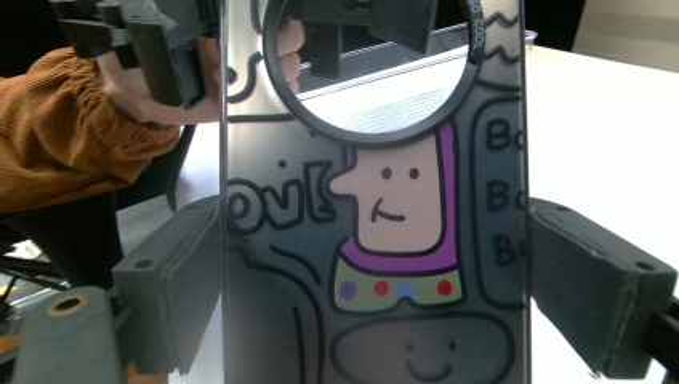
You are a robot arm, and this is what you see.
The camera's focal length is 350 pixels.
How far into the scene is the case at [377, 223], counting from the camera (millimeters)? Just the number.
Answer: 76
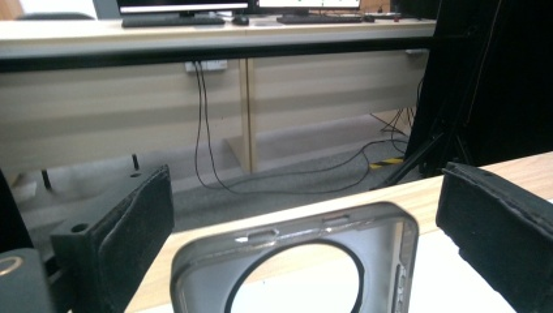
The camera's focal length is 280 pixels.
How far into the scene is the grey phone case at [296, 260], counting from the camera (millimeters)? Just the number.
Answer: 271
